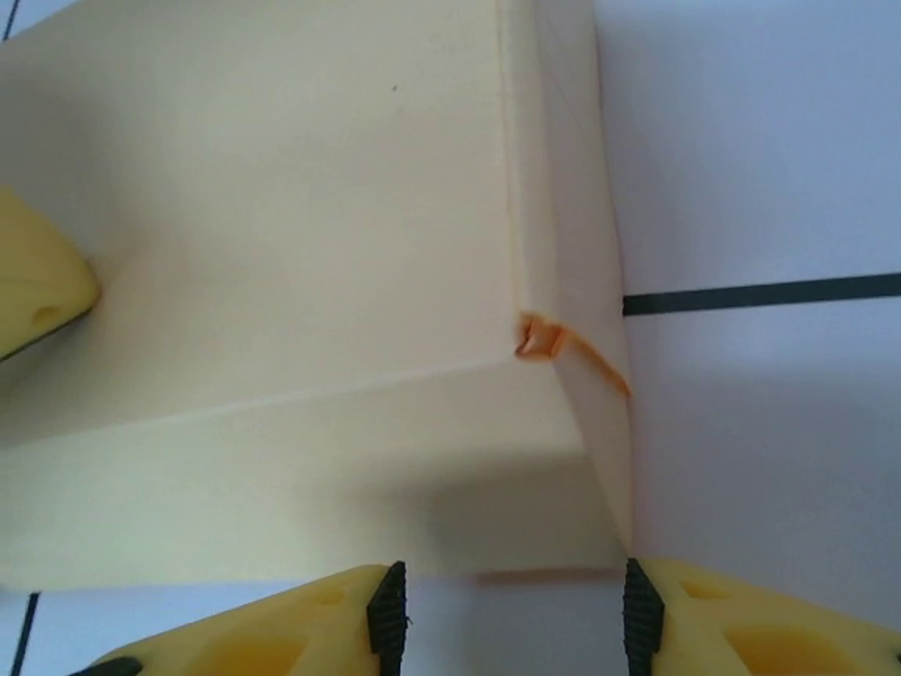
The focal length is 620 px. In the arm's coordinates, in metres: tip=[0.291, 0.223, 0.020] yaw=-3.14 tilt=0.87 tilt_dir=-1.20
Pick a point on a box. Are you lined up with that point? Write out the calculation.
Box: pixel (315, 265)
Spot straight below the gripper: (543, 592)
Error right in the image ~ -0.017 m
Error up in the image ~ 0.045 m
Image right, in the arm's axes = (cos(yaw), sin(yaw)) = (cos(-3.14), sin(-3.14)) = (-1.000, -0.002)
Image up, in the arm's axes = (-sin(yaw), cos(yaw)) = (0.002, -1.000)
Move = error right * image right + error up * image up = -0.017 * (-1.000, -0.002) + 0.045 * (0.002, -1.000) = (0.017, -0.045) m
Target = tip + move = (0.291, 0.223) + (0.017, -0.045) = (0.308, 0.178) m
Length of the move = sqrt(0.017**2 + (-0.045)**2) = 0.048 m
Lined up (within 0.02 m)? 0.048 >= 0.02, so no
